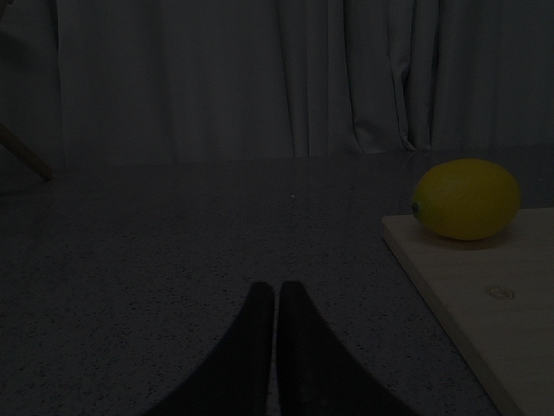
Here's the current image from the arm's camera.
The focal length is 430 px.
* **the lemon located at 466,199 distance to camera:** 314mm.
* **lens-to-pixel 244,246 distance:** 395mm.
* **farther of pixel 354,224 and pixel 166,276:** Pixel 354,224.
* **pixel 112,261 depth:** 380mm.
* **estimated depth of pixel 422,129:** 710mm.
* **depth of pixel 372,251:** 374mm.
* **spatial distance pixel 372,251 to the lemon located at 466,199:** 94mm.
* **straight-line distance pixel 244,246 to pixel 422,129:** 443mm.
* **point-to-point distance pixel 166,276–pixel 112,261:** 64mm.
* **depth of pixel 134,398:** 228mm.
